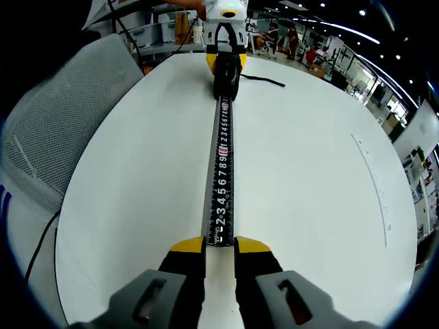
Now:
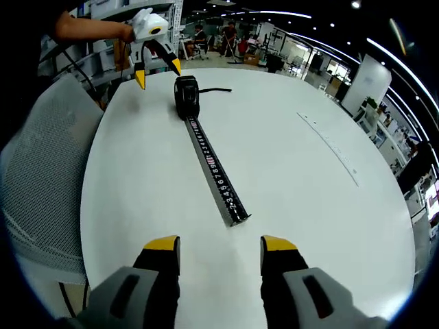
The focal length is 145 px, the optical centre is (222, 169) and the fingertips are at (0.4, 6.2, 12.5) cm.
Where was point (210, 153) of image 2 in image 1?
[227, 142]
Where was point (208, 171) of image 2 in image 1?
[213, 160]
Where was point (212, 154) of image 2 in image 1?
[229, 144]
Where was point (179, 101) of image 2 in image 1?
[217, 77]
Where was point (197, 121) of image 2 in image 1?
[230, 104]
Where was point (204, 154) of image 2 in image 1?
[219, 141]
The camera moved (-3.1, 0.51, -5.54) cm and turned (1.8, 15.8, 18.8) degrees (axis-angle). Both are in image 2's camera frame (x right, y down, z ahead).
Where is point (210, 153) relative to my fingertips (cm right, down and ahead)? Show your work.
Match in image 1: (227, 142)
Lens distortion: small
With the camera's turn undone = (227, 142) rotated by (-1.8, -15.8, -18.8) degrees = (178, 152)
Disparity in x = 178 − 210 = -32 px
Pixels from centre = 178 − 222 = -44 px
Depth = (focal length × move right − pixels from centre × move ahead) / disparity = (145 × (-3.1) − (-44) × (-5.54)) / (-32) = (-449.5 − 243.76) / (-32) = -693.26 / (-32) = 21.7 cm
Right of the camera = (x − centre x) × depth / focal length = (210 − 222) × 21.7 / 145 = -1.8 cm
Down from the camera = (y − centre y) × depth / focal length = (153 − 169) × 21.7 / 145 = -2.4 cm
Offset = (right, down, depth) − fingertips = (-1.8, -2.4, 21.7) − (0.4, 6.2, 12.5) = (-2.2, -8.6, 9.2) cm
Between the fingers? no
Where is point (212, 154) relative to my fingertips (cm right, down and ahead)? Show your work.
Match in image 1: (229, 144)
Lens distortion: small
With the camera's turn undone = (229, 144) rotated by (-1.8, -15.8, -18.8) degrees = (181, 154)
Disparity in x = 181 − 212 = -31 px
Pixels from centre = 181 − 222 = -41 px
Depth = (focal length × move right − pixels from centre × move ahead) / disparity = (145 × (-3.1) − (-41) × (-5.54)) / (-31) = (-449.5 − 227.14) / (-31) = -676.64 / (-31) = 21.8 cm
Right of the camera = (x − centre x) × depth / focal length = (212 − 222) × 21.8 / 145 = -1.5 cm
Down from the camera = (y − centre y) × depth / focal length = (154 − 169) × 21.8 / 145 = -2.3 cm
Offset = (right, down, depth) − fingertips = (-1.5, -2.3, 21.8) − (0.4, 6.2, 12.5) = (-1.9, -8.5, 9.3) cm
Between the fingers? no
